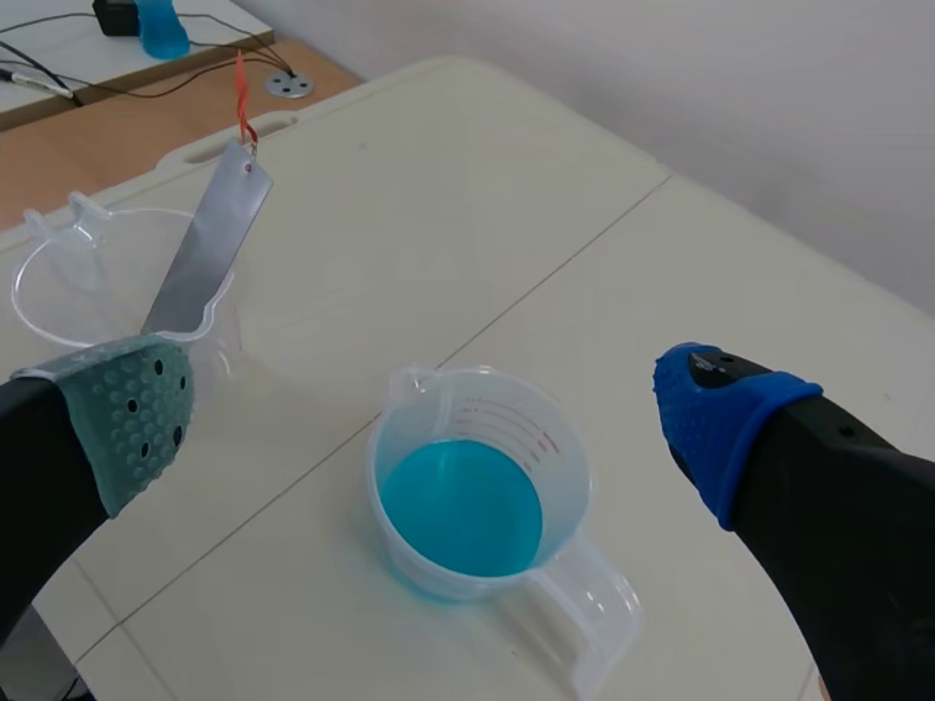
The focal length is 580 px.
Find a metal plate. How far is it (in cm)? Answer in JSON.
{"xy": [284, 86], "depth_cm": 88.0}
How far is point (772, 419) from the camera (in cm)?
8.5
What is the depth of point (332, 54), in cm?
94.9
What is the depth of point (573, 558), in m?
0.216
